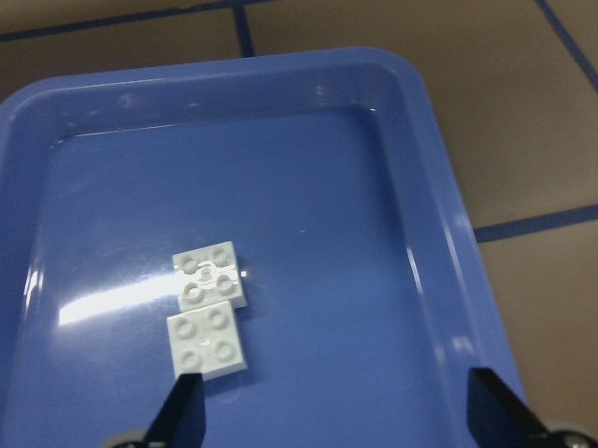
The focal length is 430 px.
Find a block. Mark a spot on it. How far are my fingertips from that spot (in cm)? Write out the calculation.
Where the fingertips would meet: at (332, 380), depth ≈ 16.0 cm
Block: at (206, 347), depth ≈ 21.0 cm
Ahead = object depth - fingertip depth = 21.0 - 16.0 = 5.0 cm
Right of the fingertips ≈ -5.7 cm
Down from the fingertips ≈ 0.2 cm
Straight-line distance = √(ahead² + right² + down²) = √(5.0² + (-5.7)² + 0.2²) = 7.6 cm
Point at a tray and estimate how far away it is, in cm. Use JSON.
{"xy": [304, 158], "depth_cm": 28.2}
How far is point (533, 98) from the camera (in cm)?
30.4
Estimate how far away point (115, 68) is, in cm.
32.2
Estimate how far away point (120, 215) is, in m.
0.264
